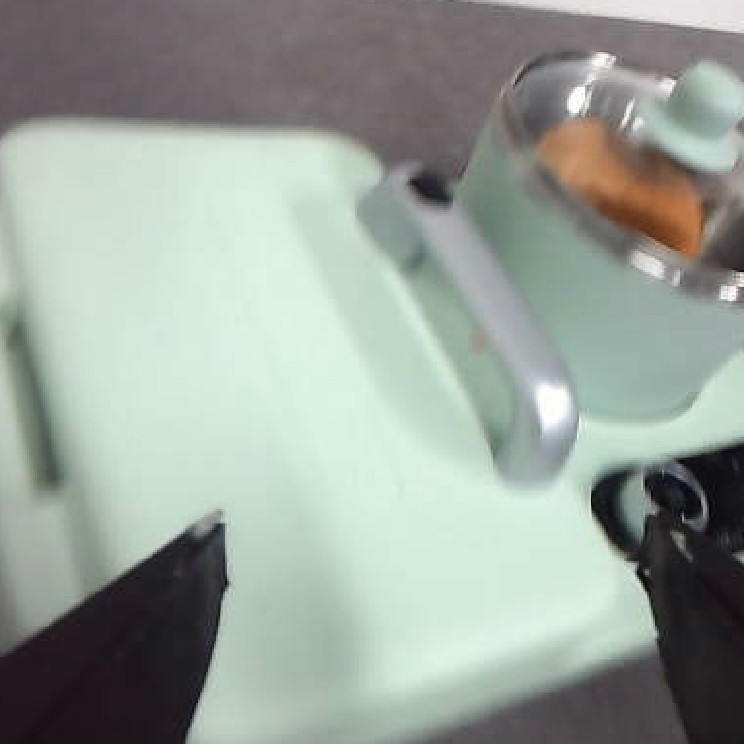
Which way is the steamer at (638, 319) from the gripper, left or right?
right
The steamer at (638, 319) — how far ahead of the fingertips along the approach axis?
22.0 centimeters
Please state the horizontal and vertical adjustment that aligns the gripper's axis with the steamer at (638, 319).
right 7.8 centimeters; down 4.5 centimeters
